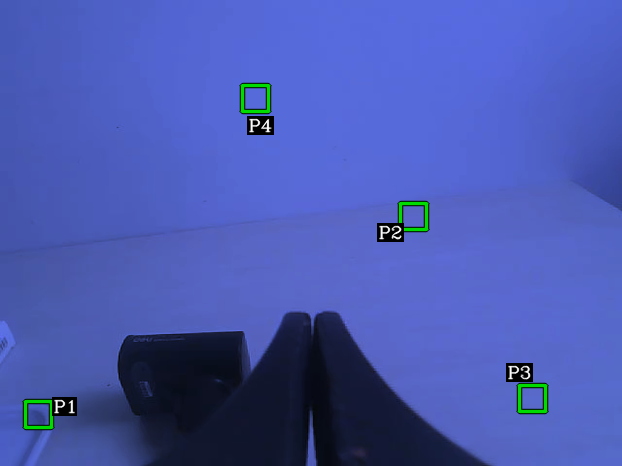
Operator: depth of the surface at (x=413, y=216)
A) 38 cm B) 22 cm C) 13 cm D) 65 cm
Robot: D)
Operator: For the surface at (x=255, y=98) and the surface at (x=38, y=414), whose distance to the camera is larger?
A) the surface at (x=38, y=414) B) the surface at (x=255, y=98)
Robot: B)
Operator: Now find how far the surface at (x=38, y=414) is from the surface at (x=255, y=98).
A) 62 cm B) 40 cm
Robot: B)
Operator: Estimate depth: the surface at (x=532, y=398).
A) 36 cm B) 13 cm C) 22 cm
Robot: A)
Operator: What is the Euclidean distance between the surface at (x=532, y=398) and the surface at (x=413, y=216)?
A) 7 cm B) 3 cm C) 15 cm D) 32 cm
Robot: D)
